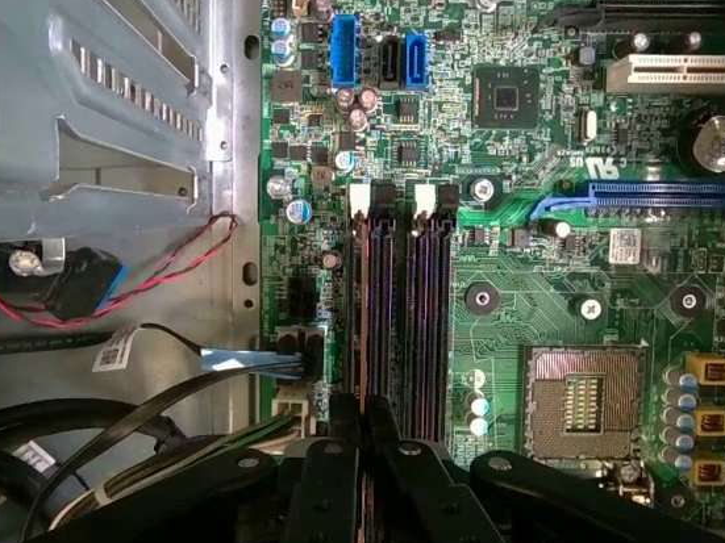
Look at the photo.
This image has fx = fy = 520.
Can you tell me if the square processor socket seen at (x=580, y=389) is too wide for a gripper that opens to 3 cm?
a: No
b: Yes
b
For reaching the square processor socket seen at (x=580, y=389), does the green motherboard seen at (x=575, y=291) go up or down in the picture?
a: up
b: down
b
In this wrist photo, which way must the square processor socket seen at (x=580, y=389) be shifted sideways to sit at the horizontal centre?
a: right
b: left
b
